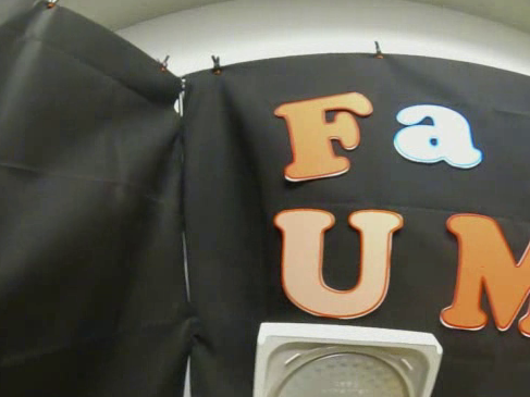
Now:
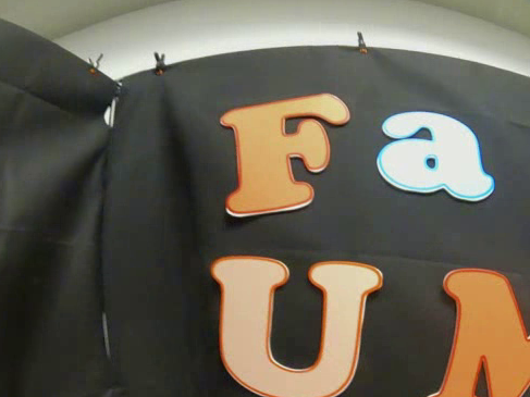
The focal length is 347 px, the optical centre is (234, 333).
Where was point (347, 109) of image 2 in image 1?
[370, 104]
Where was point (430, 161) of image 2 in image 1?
[433, 140]
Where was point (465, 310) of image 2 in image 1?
[465, 243]
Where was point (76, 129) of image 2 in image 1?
[157, 115]
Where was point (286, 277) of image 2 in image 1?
[332, 223]
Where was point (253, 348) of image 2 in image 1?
[307, 276]
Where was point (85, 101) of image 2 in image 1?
[160, 93]
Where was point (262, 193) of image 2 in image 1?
[311, 164]
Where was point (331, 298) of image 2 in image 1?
[366, 236]
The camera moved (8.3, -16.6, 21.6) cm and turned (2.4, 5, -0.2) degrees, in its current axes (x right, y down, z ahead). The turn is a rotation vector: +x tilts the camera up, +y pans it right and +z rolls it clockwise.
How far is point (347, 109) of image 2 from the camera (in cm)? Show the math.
Match in image 1: (370, 104)
Lens distortion: too large to triangulate
Estimated depth ~ 57.3 cm
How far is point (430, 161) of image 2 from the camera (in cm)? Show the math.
Match in image 1: (433, 140)
Lens distortion: too large to triangulate
Estimated depth ~ 52.6 cm
